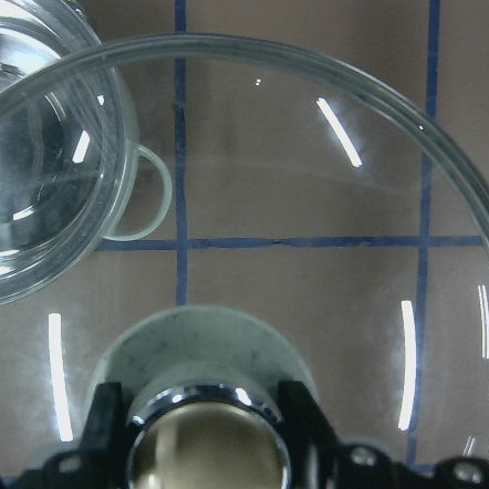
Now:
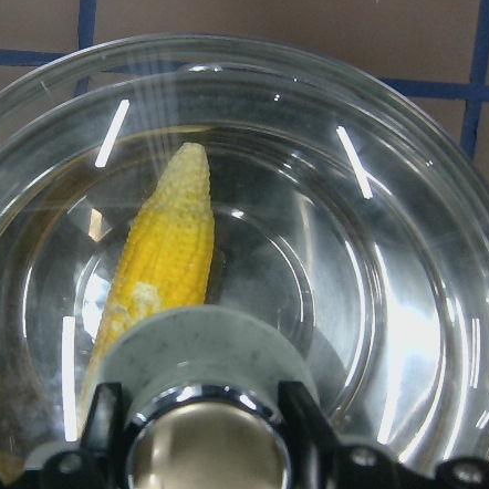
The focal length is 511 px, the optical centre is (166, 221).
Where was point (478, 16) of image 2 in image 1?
out of view
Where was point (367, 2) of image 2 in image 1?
out of view
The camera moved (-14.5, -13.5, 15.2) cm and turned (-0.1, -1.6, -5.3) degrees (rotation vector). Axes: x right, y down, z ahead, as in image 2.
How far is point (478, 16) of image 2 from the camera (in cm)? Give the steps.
Match in image 1: out of view, so can't triangulate
Depth by eye ≈ 30.6 cm
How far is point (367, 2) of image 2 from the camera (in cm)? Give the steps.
Match in image 1: out of view, so can't triangulate
Depth by eye ≈ 30.6 cm
